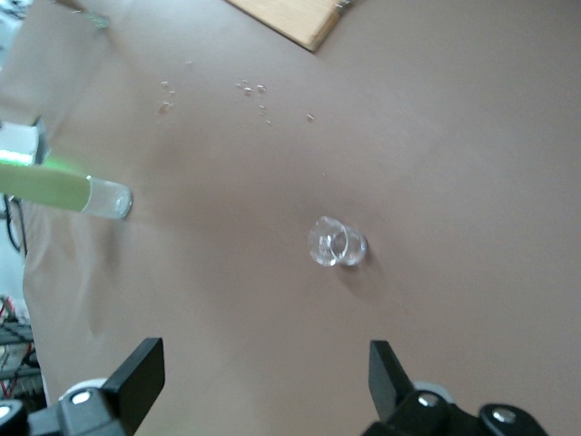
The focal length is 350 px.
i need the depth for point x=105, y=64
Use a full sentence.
Point x=105, y=64 lies at roughly 903 mm from the camera.

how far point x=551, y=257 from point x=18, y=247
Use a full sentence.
In the real scene, point x=551, y=257 and point x=18, y=247 are separated by 1288 mm, point to point.

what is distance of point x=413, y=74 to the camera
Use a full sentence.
The distance from the camera to point x=413, y=74 is 422 mm.

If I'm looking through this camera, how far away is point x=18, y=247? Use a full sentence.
The z-distance from the camera to point x=18, y=247 is 1046 mm.

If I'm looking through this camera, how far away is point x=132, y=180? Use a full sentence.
The estimated depth of point x=132, y=180 from the camera is 734 mm.

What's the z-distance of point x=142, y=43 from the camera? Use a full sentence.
The camera sees point x=142, y=43 at a depth of 813 mm.

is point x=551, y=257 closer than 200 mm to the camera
no

